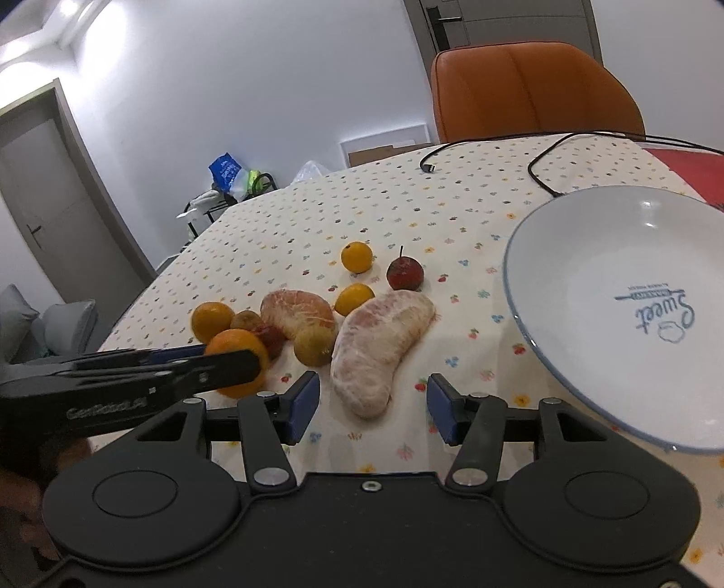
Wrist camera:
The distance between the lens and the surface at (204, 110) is 160.1 cm.
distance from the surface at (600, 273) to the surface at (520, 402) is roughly 10.8 cm
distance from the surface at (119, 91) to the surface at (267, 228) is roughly 237.1 cm
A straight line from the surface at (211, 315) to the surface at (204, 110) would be 198.3 cm long.
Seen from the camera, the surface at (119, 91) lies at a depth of 150.0 cm.
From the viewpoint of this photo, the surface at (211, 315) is 23.3 cm away.
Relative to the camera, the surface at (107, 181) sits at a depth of 192.1 cm.
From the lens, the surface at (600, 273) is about 18.3 cm away.
